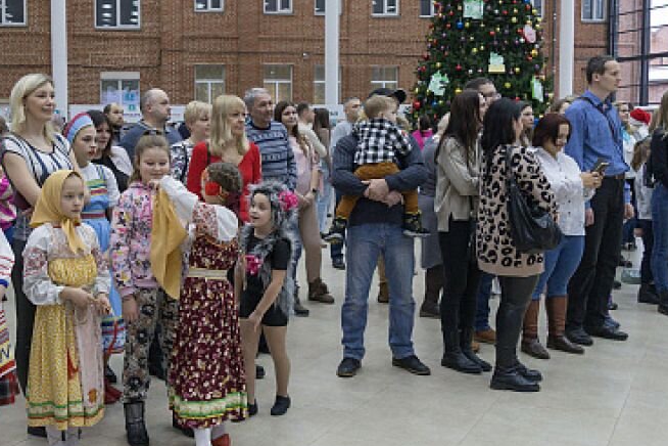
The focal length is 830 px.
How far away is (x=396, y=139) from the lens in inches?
202

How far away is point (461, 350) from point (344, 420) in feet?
4.31

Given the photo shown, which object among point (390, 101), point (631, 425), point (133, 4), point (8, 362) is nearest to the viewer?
point (8, 362)

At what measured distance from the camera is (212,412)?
12.1 ft

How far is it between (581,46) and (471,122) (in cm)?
2104

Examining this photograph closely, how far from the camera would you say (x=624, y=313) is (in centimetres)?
718

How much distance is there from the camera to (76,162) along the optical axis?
432 centimetres

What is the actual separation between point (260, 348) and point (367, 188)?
1.49m

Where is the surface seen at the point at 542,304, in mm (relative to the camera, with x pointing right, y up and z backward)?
(1749, -683, -7344)

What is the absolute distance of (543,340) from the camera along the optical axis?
6.32m

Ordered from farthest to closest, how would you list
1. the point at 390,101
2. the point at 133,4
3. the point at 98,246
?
the point at 133,4 > the point at 390,101 > the point at 98,246

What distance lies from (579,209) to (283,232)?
93.8 inches

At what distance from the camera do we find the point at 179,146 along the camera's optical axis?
5431 millimetres

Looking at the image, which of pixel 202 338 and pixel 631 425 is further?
pixel 631 425

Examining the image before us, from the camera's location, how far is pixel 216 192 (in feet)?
12.7

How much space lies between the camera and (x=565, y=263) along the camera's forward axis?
19.3 ft

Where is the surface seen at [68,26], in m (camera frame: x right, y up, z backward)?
(-6.65, 4.95, -20.11)

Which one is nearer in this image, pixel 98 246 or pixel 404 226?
pixel 98 246

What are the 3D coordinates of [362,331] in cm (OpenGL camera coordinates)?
(17, -67, -525)

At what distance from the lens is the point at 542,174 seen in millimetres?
4964

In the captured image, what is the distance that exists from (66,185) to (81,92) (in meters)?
18.1

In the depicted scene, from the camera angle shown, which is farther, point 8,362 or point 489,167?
point 489,167

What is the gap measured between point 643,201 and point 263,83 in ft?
49.5
